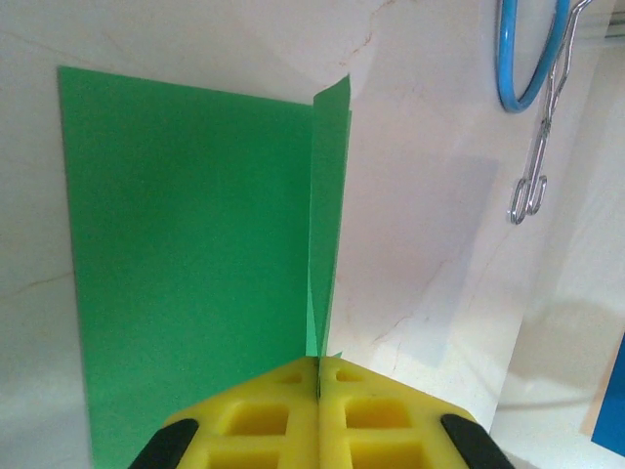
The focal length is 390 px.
### Please report the distance between the lens and the spot at (x=472, y=65).
[A] 130 millimeters
[B] 227 millimeters
[C] 75 millimeters
[B] 227 millimeters

### I need to know which is nearer the camera, the spot at (x=337, y=381) or the tabletop @ (x=439, y=323).
[A] the tabletop @ (x=439, y=323)
[B] the spot at (x=337, y=381)
[B] the spot at (x=337, y=381)

### I'm trying to tell which is farther from the camera, the spot at (x=105, y=67) or the spot at (x=552, y=241).
[A] the spot at (x=105, y=67)
[B] the spot at (x=552, y=241)
[B] the spot at (x=552, y=241)

